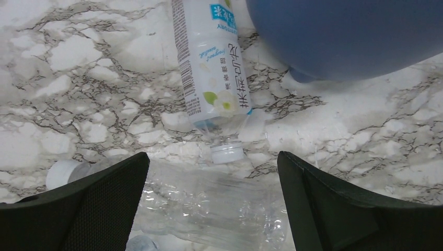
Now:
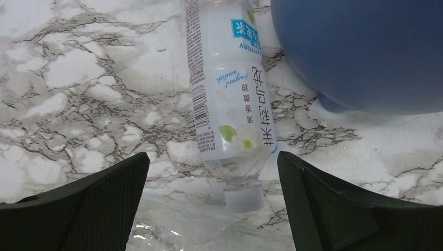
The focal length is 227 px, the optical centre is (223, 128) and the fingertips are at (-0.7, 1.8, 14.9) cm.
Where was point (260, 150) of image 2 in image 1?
[237, 111]
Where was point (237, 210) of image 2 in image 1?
[223, 167]
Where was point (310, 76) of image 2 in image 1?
[280, 52]
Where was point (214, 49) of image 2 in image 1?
[197, 30]
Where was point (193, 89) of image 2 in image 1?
[181, 64]
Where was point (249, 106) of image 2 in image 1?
[227, 75]
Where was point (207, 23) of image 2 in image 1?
[190, 8]
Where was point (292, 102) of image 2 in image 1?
[267, 75]
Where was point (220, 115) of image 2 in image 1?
[203, 84]
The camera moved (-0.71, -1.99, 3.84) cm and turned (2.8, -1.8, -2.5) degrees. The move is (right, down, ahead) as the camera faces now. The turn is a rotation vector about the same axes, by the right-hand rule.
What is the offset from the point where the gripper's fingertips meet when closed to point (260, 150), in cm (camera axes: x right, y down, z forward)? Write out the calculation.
In image 1: (237, 111)
Lens distortion: small
With the camera's turn undone = (237, 111) rotated by (-2.8, 1.8, 2.5) degrees = (245, 123)
Shift in y = 123 - 150 = -27 px
Pixels from centre = 123 - 128 = -5 px
Depth = (focal length * move down - pixels from centre * move ahead) / shift = (227 * (-1.99) - (-5) * 3.84) / (-27) = (-451.73 - (-19.2)) / (-27) = -432.53 / (-27) = 16.0 cm
Right of the camera = (x - centre x) * depth / focal length = (260 - 223) * 16.0 / 227 = 2.6 cm
Down from the camera = (y - centre y) * depth / focal length = (150 - 128) * 16.0 / 227 = 1.6 cm
Offset = (right, down, depth) - fingertips = (2.6, 1.6, 16.0) - (-0.7, 1.8, 14.9) = (3.3, -0.2, 1.1) cm
Is that point where the fingertips would close? maybe
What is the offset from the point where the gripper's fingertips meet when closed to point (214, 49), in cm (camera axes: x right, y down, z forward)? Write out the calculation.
In image 1: (197, 30)
Lens distortion: small
With the camera's turn undone = (197, 30) rotated by (-2.8, 1.8, 2.5) degrees = (209, 42)
Shift in y = 42 - 49 = -7 px, too small to triangulate
Estimated depth ≈ 16.6 cm
Right of the camera = (x - centre x) * depth / focal length = (214 - 223) * 16.6 / 227 = -0.7 cm
Down from the camera = (y - centre y) * depth / focal length = (49 - 128) * 16.6 / 227 = -5.8 cm
Offset = (right, down, depth) - fingertips = (-0.7, -5.8, 16.6) - (-0.7, 1.8, 14.9) = (0.0, -7.6, 1.7) cm
Is that point where the fingertips would close? no
